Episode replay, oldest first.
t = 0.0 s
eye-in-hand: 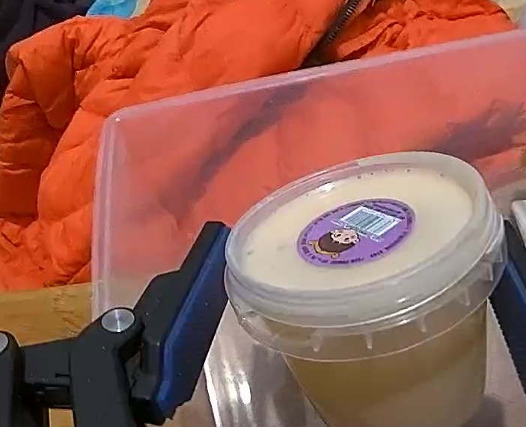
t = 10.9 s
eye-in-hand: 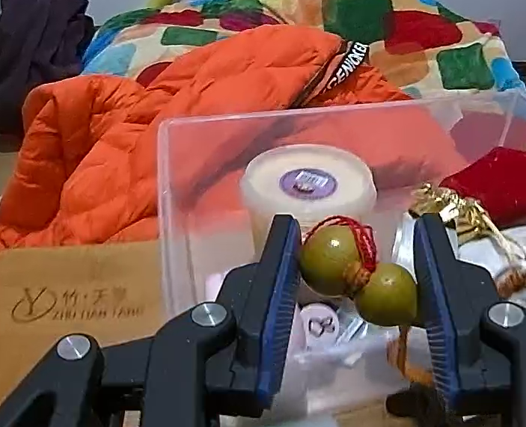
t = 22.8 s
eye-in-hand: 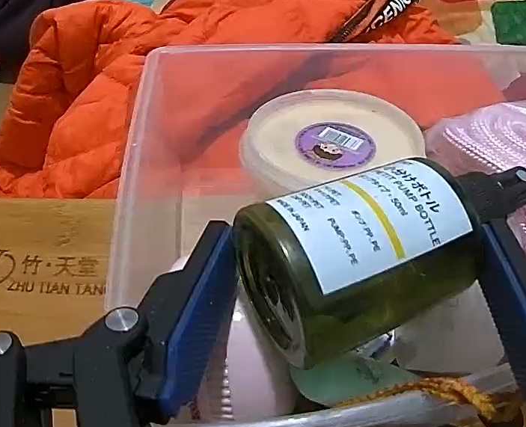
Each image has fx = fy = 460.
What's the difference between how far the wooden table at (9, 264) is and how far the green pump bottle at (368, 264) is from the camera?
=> approx. 111 mm
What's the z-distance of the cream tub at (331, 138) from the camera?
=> approx. 164 mm
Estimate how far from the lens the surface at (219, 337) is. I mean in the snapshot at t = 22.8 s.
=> approx. 118 mm
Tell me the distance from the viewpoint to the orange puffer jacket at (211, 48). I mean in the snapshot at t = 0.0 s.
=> approx. 242 mm
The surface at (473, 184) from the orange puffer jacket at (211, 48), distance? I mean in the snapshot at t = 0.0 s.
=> approx. 183 mm
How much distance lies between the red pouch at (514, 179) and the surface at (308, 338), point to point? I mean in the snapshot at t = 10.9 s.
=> approx. 142 mm
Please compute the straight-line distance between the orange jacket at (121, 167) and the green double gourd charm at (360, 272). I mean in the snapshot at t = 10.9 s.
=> approx. 287 mm
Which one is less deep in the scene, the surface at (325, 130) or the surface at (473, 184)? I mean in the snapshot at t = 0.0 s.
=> the surface at (473, 184)
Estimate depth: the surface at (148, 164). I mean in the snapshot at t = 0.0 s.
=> approx. 168 mm
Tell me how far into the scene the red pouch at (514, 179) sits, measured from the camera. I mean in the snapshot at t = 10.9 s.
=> approx. 227 mm
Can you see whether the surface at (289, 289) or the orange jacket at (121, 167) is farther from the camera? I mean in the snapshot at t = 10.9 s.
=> the orange jacket at (121, 167)
